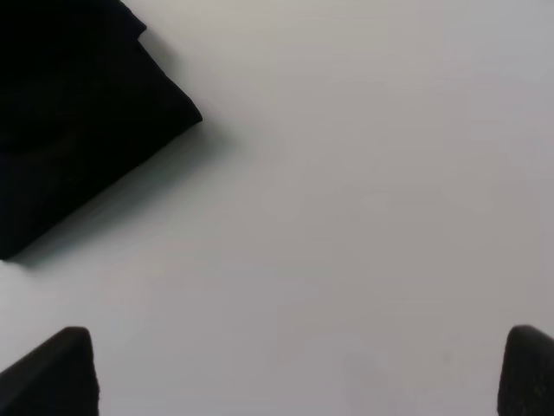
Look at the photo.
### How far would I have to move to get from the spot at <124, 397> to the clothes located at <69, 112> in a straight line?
Approximately 172 mm.

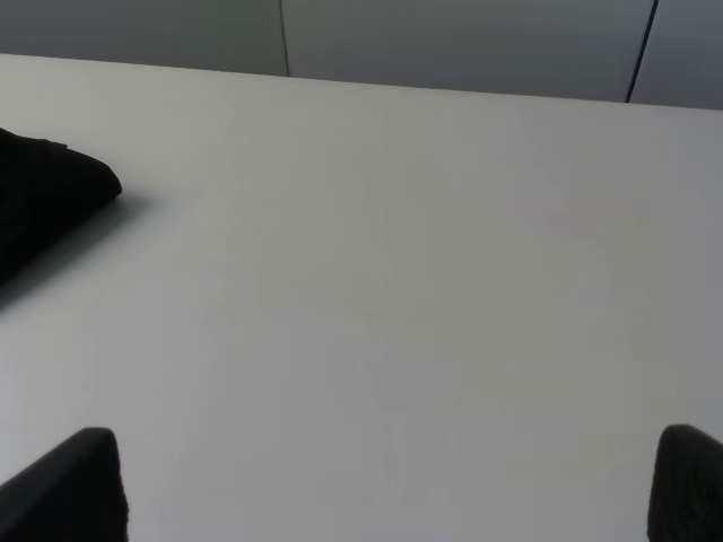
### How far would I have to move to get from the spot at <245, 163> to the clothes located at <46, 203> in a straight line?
Approximately 158 mm.

